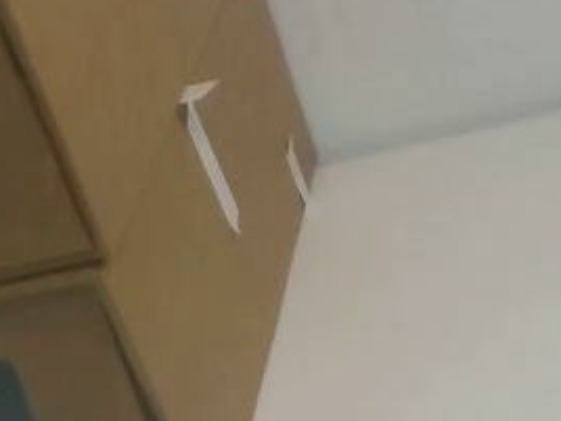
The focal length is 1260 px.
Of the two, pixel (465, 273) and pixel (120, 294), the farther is pixel (465, 273).
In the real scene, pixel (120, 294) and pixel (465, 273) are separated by 0.252 m, point to point.
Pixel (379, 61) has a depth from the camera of 0.803 m.
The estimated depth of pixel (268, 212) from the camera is 0.705 m.
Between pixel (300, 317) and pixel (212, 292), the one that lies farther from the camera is pixel (300, 317).
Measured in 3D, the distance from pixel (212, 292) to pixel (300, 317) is 0.108 m.
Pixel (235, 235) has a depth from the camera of 0.634 m.
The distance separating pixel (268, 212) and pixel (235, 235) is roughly 0.073 m.
